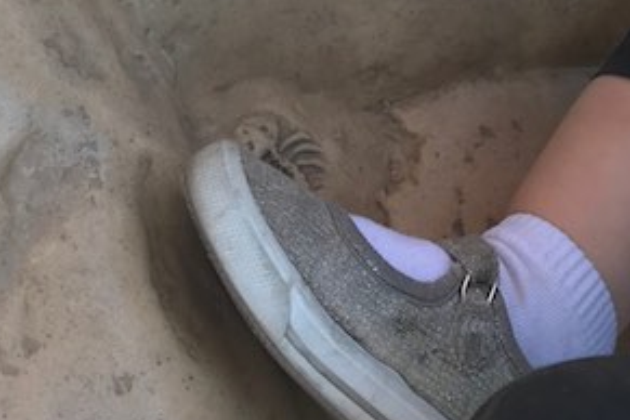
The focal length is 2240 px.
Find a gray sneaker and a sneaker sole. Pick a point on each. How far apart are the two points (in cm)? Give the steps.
Gray sneaker: pixel (356, 310), depth: about 84.0 cm
Sneaker sole: pixel (308, 323), depth: about 83.0 cm
Offset in the image plane: about 1.7 cm
Depth offset = 84.0 - 83.0 = 1.0 cm
Total distance = sqrt(offset in the image plane^2 + depth offset^2) = sqrt(1.7^2 + 1.0^2) = 2.0 cm
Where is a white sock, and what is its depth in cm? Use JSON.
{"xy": [527, 284], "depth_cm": 90.4}
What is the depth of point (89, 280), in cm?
80.9
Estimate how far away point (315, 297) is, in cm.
83.1
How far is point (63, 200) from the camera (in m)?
0.816
